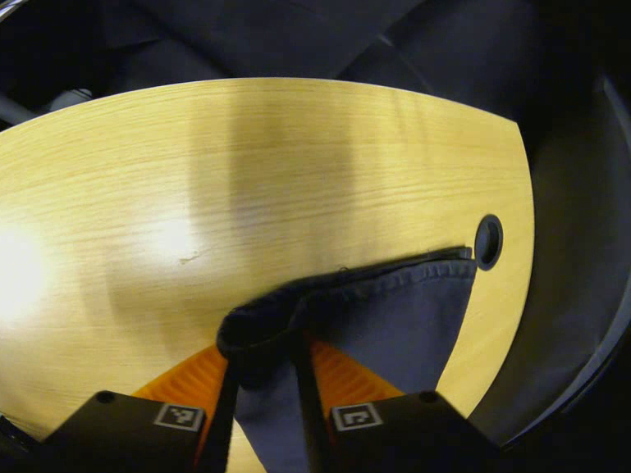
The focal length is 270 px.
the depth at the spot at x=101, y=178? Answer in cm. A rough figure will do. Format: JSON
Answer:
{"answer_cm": 11}
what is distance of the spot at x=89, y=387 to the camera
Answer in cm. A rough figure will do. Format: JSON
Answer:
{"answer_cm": 12}
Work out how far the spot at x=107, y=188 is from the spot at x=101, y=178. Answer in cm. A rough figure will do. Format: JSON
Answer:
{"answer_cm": 1}
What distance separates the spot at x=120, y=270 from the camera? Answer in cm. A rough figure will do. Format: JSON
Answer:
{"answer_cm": 13}
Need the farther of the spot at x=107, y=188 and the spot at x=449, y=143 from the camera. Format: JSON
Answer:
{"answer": "spot at x=449, y=143"}
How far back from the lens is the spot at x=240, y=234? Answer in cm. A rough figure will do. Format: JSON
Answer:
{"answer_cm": 15}
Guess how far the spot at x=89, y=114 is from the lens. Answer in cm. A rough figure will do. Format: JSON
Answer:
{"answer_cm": 10}
